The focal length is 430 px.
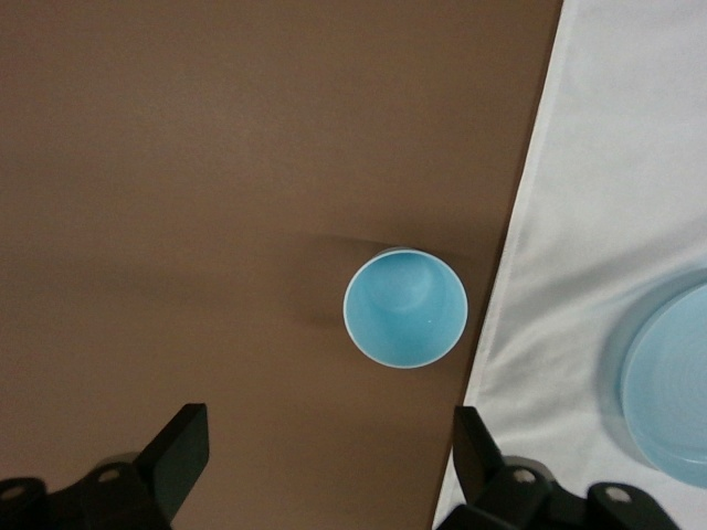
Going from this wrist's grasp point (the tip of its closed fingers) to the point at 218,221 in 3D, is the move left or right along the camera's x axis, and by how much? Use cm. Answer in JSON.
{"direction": "left", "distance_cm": 10.0}

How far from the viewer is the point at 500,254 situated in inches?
13.31

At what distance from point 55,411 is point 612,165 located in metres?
0.509

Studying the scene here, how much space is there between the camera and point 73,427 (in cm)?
38.1

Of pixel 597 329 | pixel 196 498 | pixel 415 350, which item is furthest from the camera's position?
pixel 196 498

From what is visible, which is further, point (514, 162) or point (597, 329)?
point (597, 329)

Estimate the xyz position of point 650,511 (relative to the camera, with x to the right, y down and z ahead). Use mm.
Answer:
(64, 53, 93)

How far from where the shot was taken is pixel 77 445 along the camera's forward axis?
385 mm

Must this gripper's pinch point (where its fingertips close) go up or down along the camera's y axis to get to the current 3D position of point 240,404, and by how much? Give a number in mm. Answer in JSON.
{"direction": "down", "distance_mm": 55}

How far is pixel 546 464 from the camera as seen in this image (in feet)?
1.218

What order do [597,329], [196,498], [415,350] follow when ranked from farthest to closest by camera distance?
[196,498] > [597,329] > [415,350]

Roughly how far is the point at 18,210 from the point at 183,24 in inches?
7.90

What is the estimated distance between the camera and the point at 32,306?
36.0 cm

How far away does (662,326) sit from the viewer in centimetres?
33.9

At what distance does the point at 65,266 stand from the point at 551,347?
407 millimetres

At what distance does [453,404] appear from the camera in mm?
365

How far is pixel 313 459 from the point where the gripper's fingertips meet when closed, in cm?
24.2

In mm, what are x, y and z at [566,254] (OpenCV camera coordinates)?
(164, -12, 335)

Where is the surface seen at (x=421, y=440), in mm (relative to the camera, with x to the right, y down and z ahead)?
(56, 149, 372)

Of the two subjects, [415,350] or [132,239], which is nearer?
[415,350]

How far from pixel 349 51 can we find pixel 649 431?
0.391 metres

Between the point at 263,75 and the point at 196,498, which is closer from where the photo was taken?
the point at 263,75

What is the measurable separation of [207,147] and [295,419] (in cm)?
23.7

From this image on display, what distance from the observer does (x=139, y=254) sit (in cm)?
34.8

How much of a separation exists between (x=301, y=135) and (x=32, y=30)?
213 mm

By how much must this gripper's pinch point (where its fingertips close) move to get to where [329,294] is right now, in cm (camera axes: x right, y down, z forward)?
(-1.2, -4.2, 18.5)

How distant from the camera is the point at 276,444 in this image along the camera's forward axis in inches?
14.86
